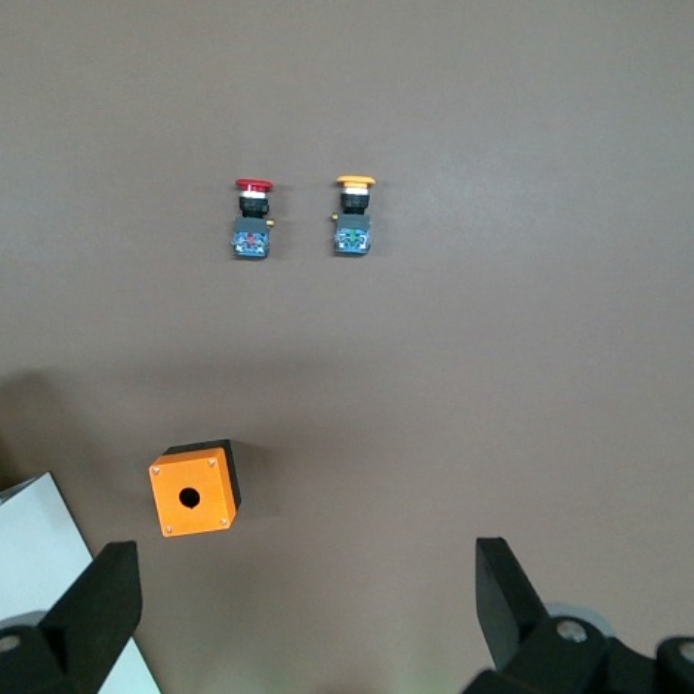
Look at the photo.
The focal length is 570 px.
The gripper's remaining advance to be level with the orange box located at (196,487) is 403 mm.
To grasp the orange box, the jaws have to slide left.
